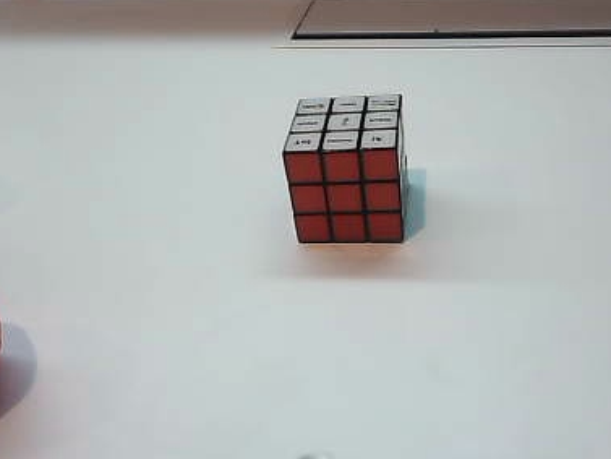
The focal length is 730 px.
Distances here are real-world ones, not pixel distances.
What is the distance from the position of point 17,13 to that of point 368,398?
1.954 feet

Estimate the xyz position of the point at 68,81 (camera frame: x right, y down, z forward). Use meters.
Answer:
(-0.189, -0.119, 0.604)

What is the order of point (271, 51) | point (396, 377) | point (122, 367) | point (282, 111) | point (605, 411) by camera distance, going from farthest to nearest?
point (271, 51) > point (282, 111) > point (122, 367) > point (396, 377) > point (605, 411)

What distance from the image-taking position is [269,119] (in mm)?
520

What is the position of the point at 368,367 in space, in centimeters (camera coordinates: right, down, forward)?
(2.8, 6.1, 32.9)

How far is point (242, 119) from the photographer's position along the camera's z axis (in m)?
0.53

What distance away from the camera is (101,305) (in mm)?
382

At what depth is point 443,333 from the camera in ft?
1.11

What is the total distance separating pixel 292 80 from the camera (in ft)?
1.85

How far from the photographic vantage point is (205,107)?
0.54 metres

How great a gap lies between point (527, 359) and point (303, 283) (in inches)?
4.64

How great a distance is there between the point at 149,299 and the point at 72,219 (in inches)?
3.81

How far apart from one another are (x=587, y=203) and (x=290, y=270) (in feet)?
0.56

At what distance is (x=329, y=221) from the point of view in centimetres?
38.8

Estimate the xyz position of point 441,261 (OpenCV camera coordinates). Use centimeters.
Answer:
(7.1, 1.7, 38.0)

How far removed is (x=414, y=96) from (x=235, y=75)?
0.484 feet

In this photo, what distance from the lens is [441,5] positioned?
2.110 feet

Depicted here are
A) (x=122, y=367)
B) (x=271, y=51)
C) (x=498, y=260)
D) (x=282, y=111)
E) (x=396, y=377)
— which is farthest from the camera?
(x=271, y=51)

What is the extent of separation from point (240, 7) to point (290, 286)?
0.40 meters

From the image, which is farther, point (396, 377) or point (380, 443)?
point (396, 377)

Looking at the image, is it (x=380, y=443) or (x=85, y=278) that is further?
(x=85, y=278)

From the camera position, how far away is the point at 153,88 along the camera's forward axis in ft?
1.90
